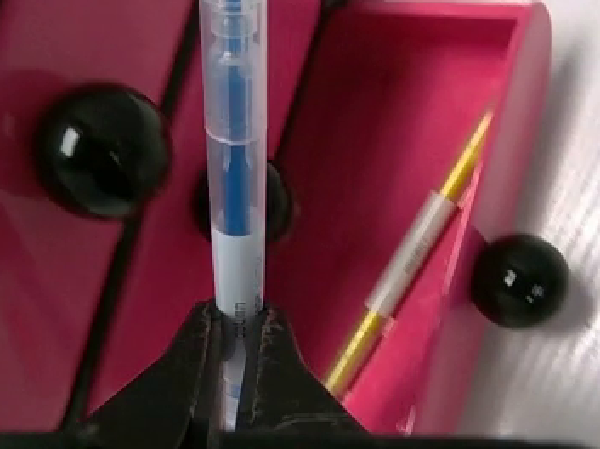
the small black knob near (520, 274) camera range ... 0.201 m
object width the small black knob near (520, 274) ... 0.029 m
